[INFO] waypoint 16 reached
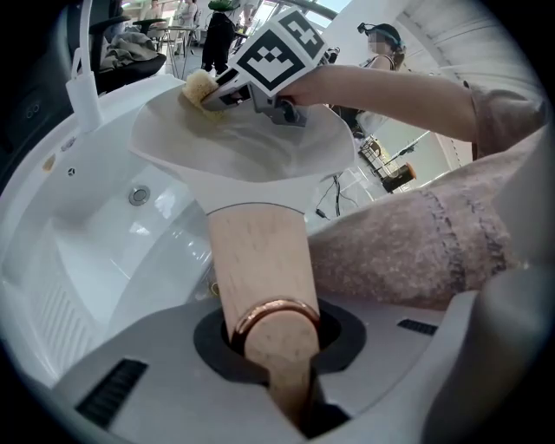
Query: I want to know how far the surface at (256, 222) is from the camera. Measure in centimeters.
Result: 6.9 cm
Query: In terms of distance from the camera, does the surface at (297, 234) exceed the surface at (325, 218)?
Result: no
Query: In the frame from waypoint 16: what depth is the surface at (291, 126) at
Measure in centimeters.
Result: 19.8 cm
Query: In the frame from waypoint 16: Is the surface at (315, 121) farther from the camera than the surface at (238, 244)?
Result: yes
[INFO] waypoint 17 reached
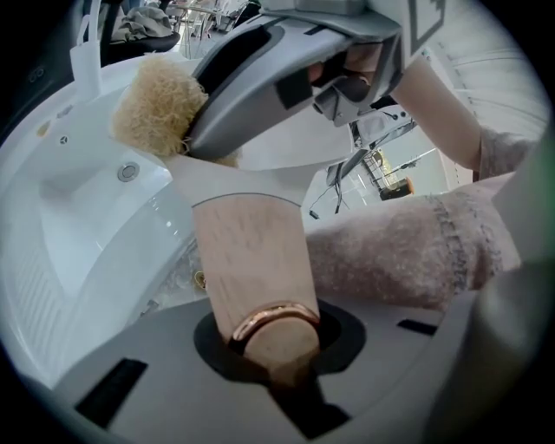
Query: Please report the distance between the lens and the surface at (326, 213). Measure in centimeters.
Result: 170.8 cm
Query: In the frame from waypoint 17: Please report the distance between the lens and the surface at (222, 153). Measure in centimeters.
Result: 6.7 cm
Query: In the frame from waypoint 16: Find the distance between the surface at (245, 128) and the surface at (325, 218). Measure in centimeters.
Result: 153.1 cm
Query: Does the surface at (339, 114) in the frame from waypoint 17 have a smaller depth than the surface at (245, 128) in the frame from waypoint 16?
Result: yes
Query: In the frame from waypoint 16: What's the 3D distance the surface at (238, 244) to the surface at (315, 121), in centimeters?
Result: 21.7 cm
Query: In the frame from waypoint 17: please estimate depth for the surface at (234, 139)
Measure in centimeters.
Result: 6.1 cm
